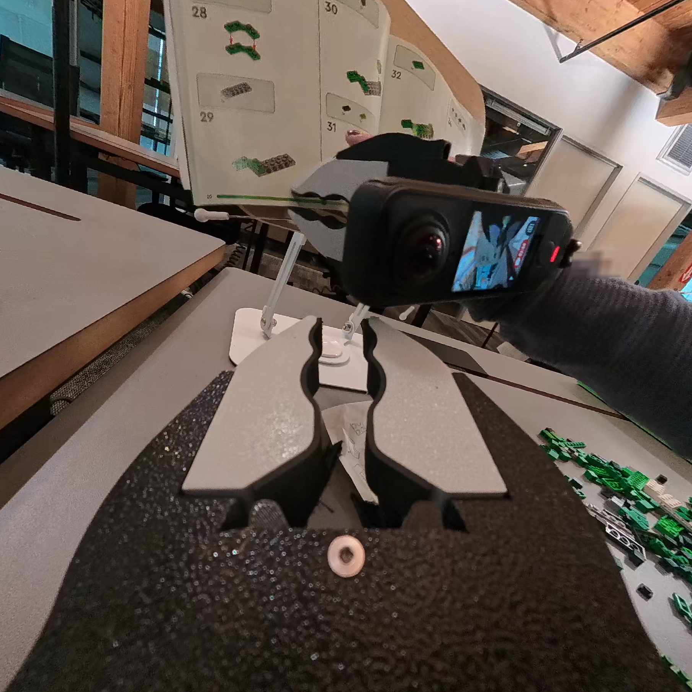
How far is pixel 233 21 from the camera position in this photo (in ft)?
0.700

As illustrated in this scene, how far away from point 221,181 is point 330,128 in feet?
0.318

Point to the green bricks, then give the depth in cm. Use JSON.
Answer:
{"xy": [631, 491], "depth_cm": 37.8}

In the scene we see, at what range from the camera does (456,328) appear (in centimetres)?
398.3

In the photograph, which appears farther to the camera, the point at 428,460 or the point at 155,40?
the point at 155,40

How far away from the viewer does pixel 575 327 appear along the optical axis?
202mm

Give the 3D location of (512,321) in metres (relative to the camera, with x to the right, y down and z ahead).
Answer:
(0.119, -0.018, 0.222)

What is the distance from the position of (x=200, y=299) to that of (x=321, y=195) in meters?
0.289

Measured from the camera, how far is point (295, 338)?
11.0 cm

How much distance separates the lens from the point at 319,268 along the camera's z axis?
13.873 ft

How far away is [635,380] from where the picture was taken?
0.199 m

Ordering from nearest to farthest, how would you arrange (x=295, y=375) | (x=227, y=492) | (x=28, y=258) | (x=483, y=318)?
(x=227, y=492)
(x=295, y=375)
(x=483, y=318)
(x=28, y=258)

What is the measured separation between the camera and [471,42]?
3016mm

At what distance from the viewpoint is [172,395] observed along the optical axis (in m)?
0.256

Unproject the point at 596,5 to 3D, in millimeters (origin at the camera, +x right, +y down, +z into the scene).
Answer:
(2381, -3255, 2902)

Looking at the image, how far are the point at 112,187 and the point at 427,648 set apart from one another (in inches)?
116.41

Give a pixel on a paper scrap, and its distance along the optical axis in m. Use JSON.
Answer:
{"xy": [351, 440], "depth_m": 0.270}

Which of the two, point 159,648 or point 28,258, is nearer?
point 159,648

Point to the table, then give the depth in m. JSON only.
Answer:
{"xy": [106, 447], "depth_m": 0.197}
